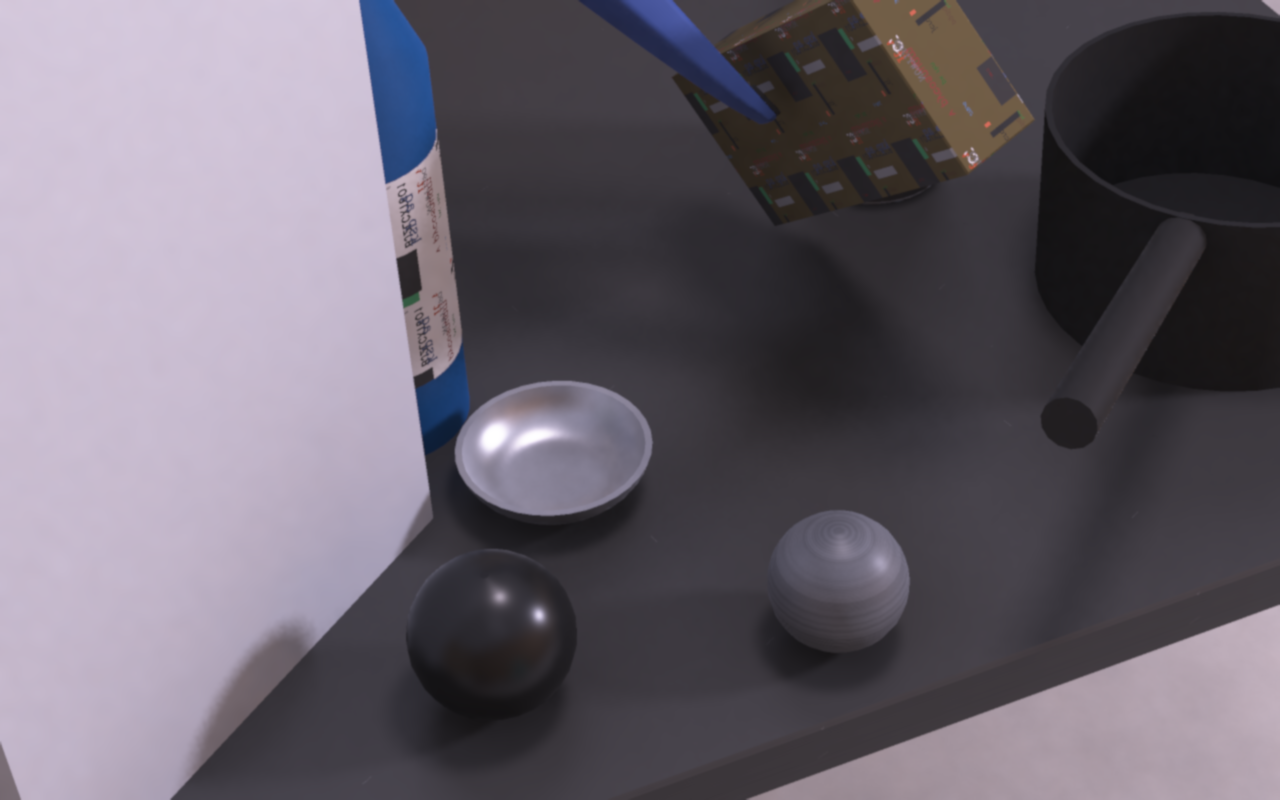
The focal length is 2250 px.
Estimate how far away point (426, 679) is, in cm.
86.0
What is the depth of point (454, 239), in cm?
112.3
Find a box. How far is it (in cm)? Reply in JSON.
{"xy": [860, 102], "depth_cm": 91.6}
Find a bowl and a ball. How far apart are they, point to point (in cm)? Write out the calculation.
Bowl: pixel (553, 451), depth ≈ 99.7 cm
Ball: pixel (491, 634), depth ≈ 84.4 cm
Difference in the image plane ≈ 6.8 cm
Depth difference = 99.7 - 84.4 = 15.3 cm
Total distance = √(difference in the image plane² + depth difference²) = √(6.8² + 15.3²) = 16.7 cm
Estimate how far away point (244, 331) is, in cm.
80.7
